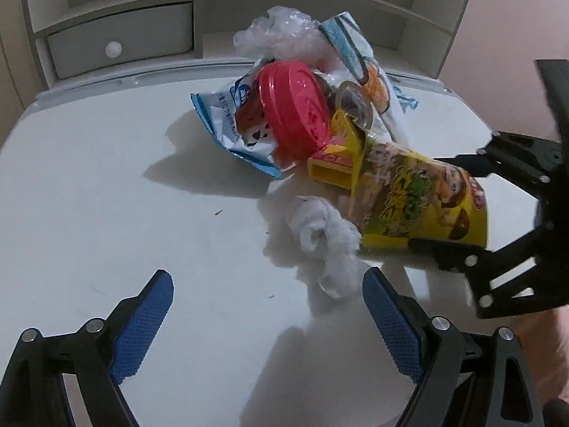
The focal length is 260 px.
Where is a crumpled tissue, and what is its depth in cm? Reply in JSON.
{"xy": [325, 237], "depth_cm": 15.9}
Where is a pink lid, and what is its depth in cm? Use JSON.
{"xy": [293, 112], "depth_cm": 17.4}
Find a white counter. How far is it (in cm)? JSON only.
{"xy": [65, 222], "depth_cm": 15.7}
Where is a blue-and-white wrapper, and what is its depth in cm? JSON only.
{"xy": [230, 125], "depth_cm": 17.5}
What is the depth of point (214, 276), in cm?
15.2
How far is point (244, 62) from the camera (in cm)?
33.3
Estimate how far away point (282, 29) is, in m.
0.155
